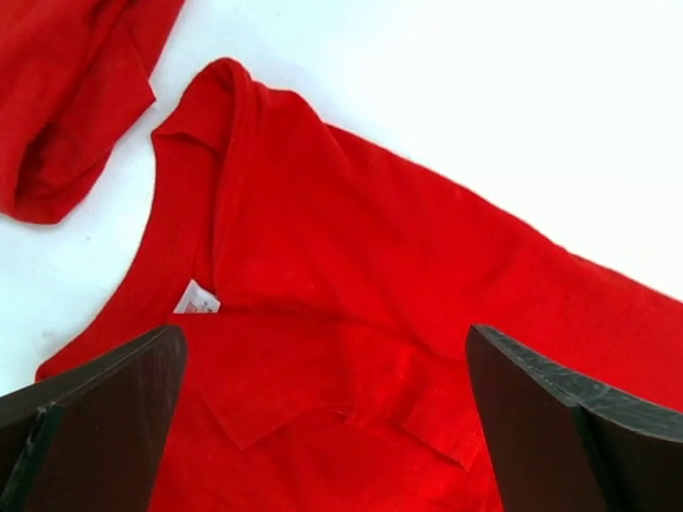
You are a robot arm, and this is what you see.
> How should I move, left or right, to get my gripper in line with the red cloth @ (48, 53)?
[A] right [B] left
[B]
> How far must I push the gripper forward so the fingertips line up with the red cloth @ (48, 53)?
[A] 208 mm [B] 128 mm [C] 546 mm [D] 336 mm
[B]
